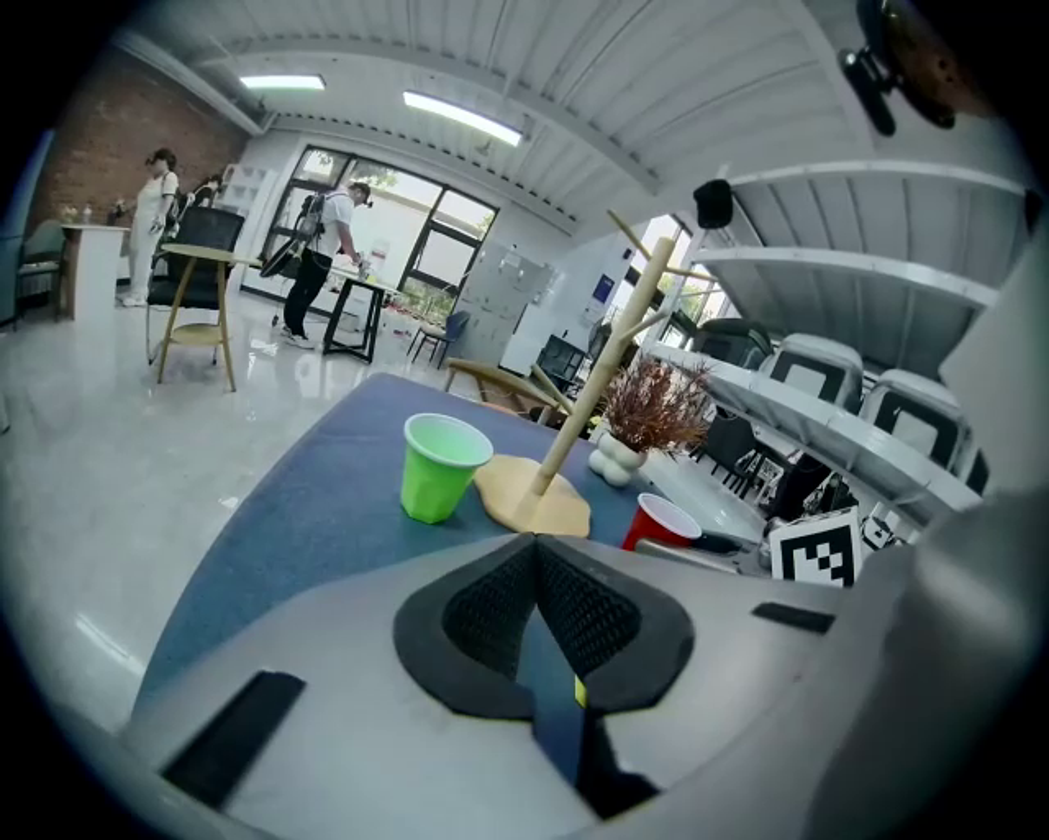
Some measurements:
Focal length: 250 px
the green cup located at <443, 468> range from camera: 170 mm
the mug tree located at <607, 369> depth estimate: 252 mm
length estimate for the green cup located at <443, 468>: 94 mm
